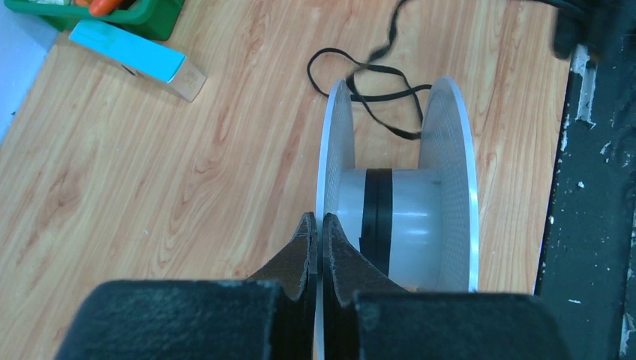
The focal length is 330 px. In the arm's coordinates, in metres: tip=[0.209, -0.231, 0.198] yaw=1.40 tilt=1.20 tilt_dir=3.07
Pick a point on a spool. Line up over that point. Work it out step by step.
Spool: at (405, 209)
Where the gripper would land: (367, 254)
Offset right in the image ≈ 0.039 m
Offset up in the image ≈ 0.014 m
Image right, in the arm's axes = (cos(yaw), sin(yaw)) = (cos(1.40), sin(1.40)) = (0.170, 0.985)
Image up, in the arm's axes = (-sin(yaw), cos(yaw)) = (-0.985, 0.170)
Move = offset right · image right + offset up · image up = 0.039 · (0.170, 0.985) + 0.014 · (-0.985, 0.170) = (-0.007, 0.041) m
Goal = tip + move = (0.209, -0.231) + (-0.007, 0.041) = (0.202, -0.190) m
Length of the move = √((-0.007)² + 0.041²) = 0.042 m
Already lined up (within 0.02 m)? 0.042 ≥ 0.02, so no
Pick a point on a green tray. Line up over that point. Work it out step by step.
Green tray: at (148, 19)
Where the gripper would land: (367, 254)
Offset right in the image ≈ -0.261 m
Offset up in the image ≈ 0.291 m
Image right, in the arm's axes = (cos(yaw), sin(yaw)) = (cos(1.40), sin(1.40)) = (0.170, 0.985)
Image up, in the arm's axes = (-sin(yaw), cos(yaw)) = (-0.985, 0.170)
Move = offset right · image right + offset up · image up = -0.261 · (0.170, 0.985) + 0.291 · (-0.985, 0.170) = (-0.331, -0.208) m
Goal = tip + move = (0.209, -0.231) + (-0.331, -0.208) = (-0.122, -0.439) m
Length of the move = √((-0.331)² + (-0.208)²) = 0.391 m
Already lined up (within 0.02 m)? 0.391 ≥ 0.02, so no
